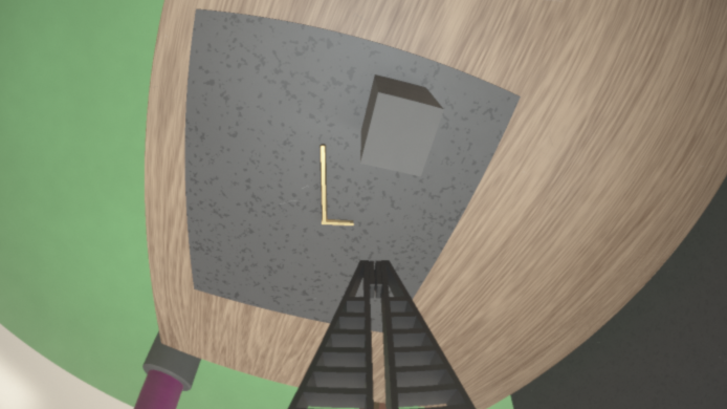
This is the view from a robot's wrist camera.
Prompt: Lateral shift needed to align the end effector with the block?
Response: 1.1 cm to the right

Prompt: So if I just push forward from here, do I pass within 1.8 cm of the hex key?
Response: no

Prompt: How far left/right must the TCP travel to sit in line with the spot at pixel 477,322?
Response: 12.5 cm to the right

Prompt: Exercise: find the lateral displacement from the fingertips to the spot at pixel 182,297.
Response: 19.4 cm to the left

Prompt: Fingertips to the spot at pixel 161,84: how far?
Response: about 18.1 cm

